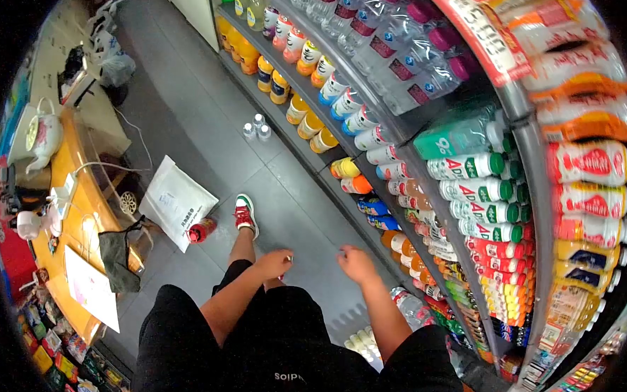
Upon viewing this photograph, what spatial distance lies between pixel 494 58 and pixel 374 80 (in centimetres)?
28.0

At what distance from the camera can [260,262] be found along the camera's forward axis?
0.522 metres

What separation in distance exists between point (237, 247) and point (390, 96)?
2.724ft

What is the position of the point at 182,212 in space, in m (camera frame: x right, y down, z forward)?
(-0.724, 0.085, 1.036)

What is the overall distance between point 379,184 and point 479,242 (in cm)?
42.6

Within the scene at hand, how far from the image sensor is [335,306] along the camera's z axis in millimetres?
1377

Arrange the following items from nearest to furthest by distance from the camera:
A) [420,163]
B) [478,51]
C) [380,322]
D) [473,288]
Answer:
[478,51] → [380,322] → [420,163] → [473,288]

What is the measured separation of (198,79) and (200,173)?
0.602 m

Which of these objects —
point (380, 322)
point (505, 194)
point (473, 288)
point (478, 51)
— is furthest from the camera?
point (473, 288)

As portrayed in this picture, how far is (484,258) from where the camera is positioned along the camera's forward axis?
18.30 inches

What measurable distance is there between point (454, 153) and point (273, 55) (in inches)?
26.50

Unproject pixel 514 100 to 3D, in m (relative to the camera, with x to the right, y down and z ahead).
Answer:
(0.257, -0.127, 0.168)

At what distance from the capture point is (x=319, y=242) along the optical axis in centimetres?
129.5

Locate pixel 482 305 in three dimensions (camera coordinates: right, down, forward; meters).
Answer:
(0.683, 0.445, 0.594)

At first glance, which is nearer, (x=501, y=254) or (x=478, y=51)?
(x=478, y=51)

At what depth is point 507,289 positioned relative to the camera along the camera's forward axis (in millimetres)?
417

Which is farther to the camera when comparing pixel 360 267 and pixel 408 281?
pixel 408 281

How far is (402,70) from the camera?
32.4 centimetres

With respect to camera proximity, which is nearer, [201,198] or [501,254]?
[501,254]

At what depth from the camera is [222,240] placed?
1150mm

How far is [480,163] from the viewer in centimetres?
32.2

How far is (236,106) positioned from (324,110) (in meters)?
0.694

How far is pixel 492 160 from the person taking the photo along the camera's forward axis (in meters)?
0.290
